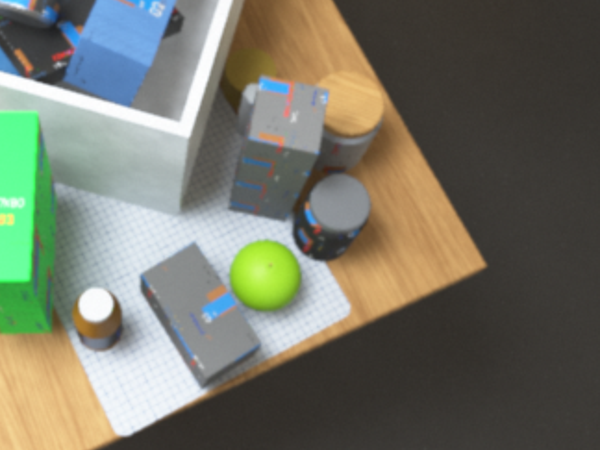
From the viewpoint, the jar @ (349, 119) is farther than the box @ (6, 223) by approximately 8.1 inches.
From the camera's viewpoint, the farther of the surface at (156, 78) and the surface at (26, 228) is the surface at (156, 78).
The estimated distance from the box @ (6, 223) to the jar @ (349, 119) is 14.9 inches.
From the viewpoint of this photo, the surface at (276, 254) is 36.4 inches away.
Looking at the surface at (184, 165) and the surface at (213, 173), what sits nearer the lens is the surface at (184, 165).
